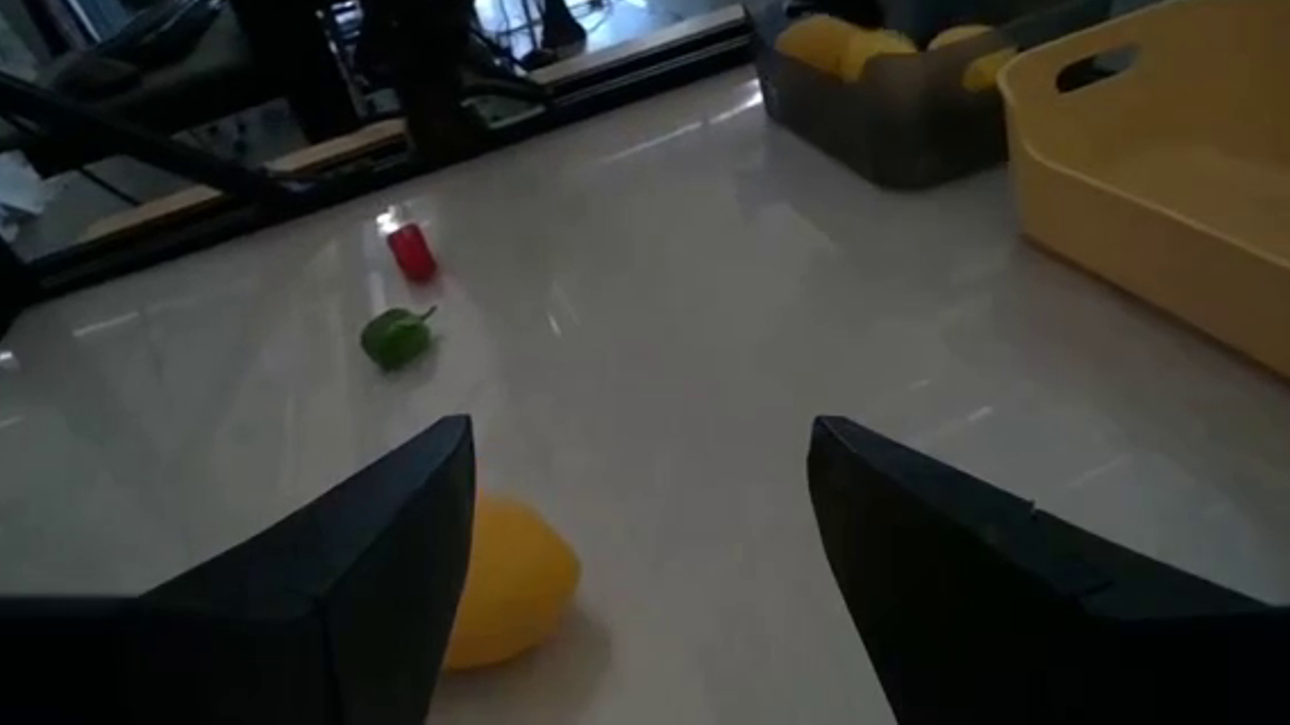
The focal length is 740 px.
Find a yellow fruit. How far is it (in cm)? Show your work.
Pixel: (521, 580)
Edge pixels: (504, 659), (533, 512)
Size in the image = √((533 − 504)² + (659 − 512)²) = 150 px
Physical size ≈ 4.5 cm
Distance = focal length × physical size ÷ size in the image = 740 × 4.5 ÷ 150 = 22.2 cm
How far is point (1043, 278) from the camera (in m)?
0.33
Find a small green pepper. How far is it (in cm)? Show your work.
Pixel: (396, 335)
Edge pixels: (362, 342), (430, 338)
Size in the image = √((430 − 362)² + (342 − 338)²) = 68 px
Physical size ≈ 3.5 cm
Distance = focal length × physical size ÷ size in the image = 740 × 3.5 ÷ 68 = 38.1 cm
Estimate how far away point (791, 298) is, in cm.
35.9
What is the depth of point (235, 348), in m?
0.44
